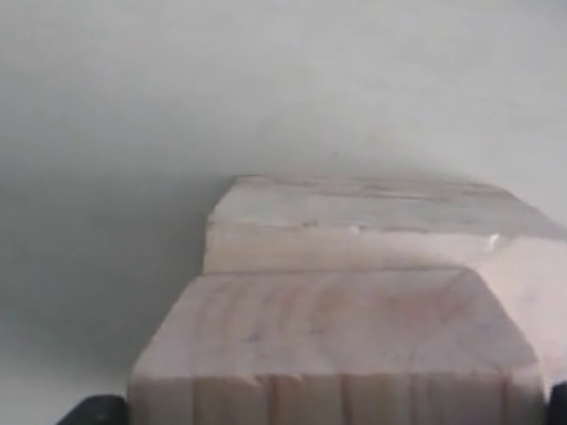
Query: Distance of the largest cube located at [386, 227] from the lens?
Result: 17.5 centimetres
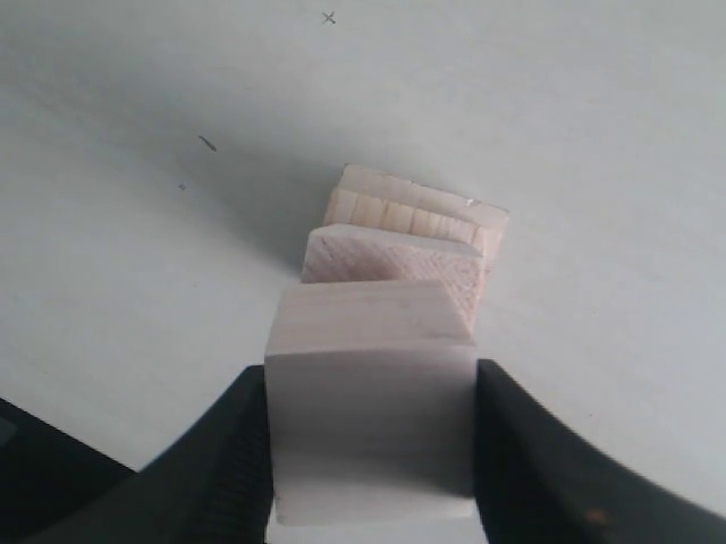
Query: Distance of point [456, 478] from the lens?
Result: 11.2 centimetres
